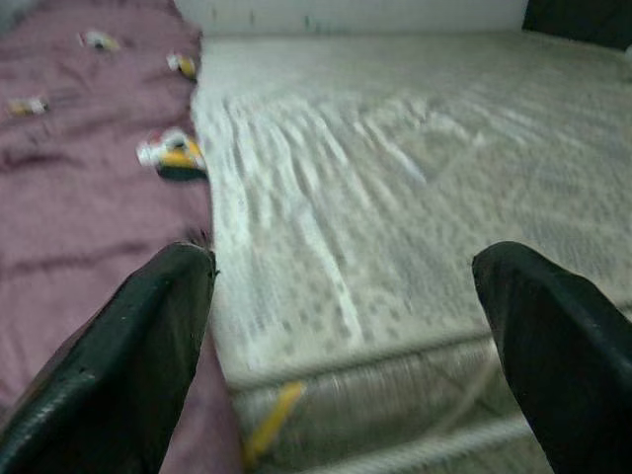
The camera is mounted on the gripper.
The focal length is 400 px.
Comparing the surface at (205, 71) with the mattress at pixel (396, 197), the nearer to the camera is the mattress at pixel (396, 197).
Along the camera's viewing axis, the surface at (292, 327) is 28.2 cm out.
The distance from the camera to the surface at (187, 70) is 82.0 cm.
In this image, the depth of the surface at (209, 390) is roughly 22.1 cm.
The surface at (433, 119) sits 64.8 cm from the camera.
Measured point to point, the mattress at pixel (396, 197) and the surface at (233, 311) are 22.5 cm apart.
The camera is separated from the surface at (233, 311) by 29.3 cm.
